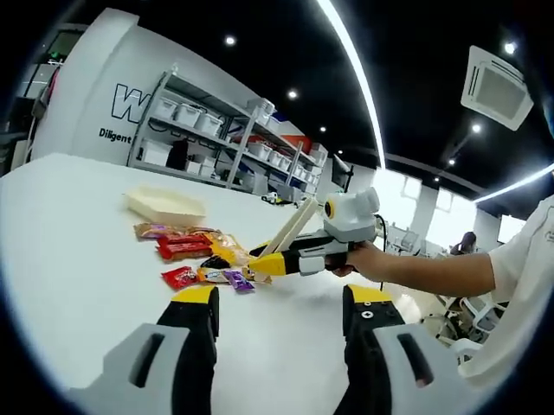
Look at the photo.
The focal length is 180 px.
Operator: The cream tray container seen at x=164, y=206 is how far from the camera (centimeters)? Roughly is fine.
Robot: It's 40 cm away.
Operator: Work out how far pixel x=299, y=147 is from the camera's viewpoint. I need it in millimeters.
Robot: 3661 mm, roughly.
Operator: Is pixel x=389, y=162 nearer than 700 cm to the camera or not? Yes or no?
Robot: yes
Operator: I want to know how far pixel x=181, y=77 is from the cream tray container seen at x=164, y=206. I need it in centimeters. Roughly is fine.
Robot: The distance is about 212 cm.
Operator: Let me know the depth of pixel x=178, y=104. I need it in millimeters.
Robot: Approximately 1766 mm.
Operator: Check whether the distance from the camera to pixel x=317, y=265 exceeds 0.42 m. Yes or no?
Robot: no
